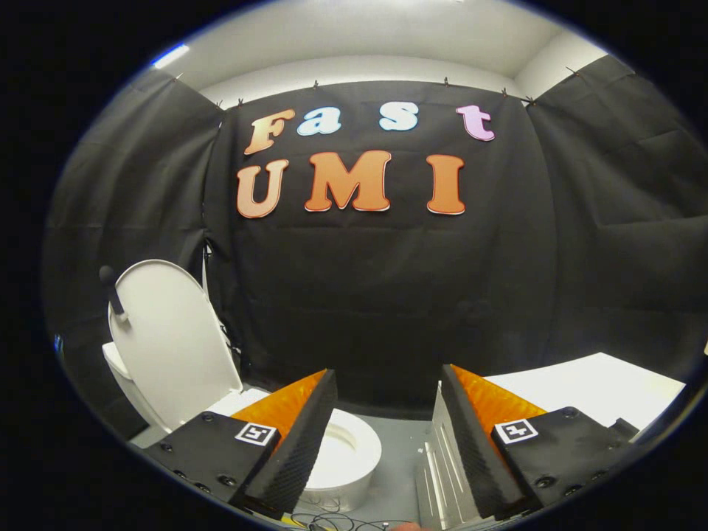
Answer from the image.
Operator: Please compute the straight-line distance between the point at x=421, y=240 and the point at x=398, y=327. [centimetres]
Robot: The distance is about 44.3 cm.
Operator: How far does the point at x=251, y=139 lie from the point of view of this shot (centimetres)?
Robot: Roughly 114.6 cm from the viewpoint.
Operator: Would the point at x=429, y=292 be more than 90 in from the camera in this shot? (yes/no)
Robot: no
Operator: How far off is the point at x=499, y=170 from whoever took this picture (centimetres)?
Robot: About 88.1 cm from the camera.
